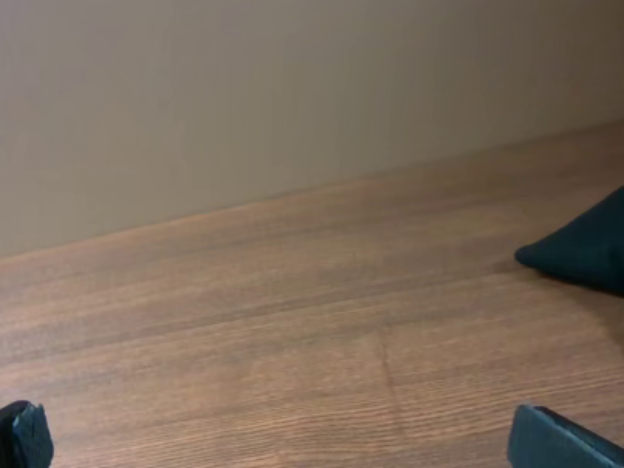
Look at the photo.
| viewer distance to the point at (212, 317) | 417 millimeters. |
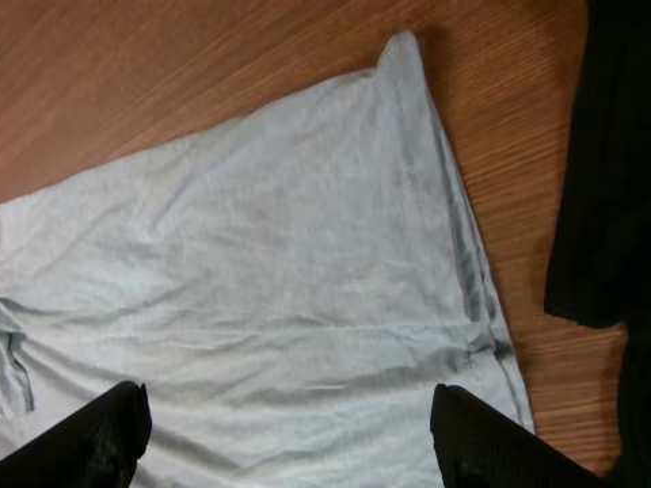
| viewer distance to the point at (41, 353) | 417 millimeters. |
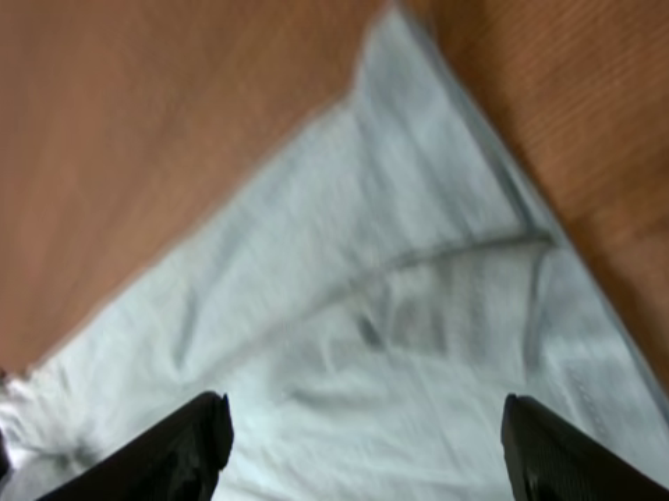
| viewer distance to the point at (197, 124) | 220 millimeters. |
